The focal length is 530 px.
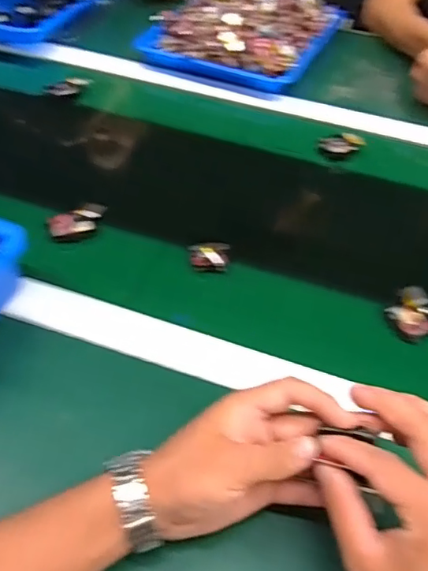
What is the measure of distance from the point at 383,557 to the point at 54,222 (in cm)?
42.7

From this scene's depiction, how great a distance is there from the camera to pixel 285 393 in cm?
32.3

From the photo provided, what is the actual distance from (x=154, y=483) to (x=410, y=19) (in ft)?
2.671

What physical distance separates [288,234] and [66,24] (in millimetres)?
789

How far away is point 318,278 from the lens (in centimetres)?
140.9

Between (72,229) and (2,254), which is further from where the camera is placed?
(72,229)

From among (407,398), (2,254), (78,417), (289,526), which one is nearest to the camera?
(407,398)

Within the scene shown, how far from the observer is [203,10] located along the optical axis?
79.1 cm

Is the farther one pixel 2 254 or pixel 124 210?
pixel 124 210

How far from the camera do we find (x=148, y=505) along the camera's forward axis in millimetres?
306

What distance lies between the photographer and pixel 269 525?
1.135 feet

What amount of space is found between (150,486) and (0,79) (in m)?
0.869

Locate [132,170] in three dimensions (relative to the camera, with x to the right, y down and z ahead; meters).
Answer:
(-0.209, -0.298, 1.394)

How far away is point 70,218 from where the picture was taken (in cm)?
55.2

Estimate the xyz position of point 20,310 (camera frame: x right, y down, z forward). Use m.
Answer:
(-0.168, 0.022, 0.469)

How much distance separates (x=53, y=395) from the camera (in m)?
0.471

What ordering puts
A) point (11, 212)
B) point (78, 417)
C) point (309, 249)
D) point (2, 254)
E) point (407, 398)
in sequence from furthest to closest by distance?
point (309, 249) > point (11, 212) > point (78, 417) > point (2, 254) > point (407, 398)

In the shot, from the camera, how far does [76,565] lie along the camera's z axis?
299 mm

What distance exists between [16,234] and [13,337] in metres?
0.087

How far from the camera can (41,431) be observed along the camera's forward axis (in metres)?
0.462

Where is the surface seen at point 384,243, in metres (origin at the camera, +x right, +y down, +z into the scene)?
(0.428, -0.105, 1.307)

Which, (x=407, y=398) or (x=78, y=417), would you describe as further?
(x=78, y=417)

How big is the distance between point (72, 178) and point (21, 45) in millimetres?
501
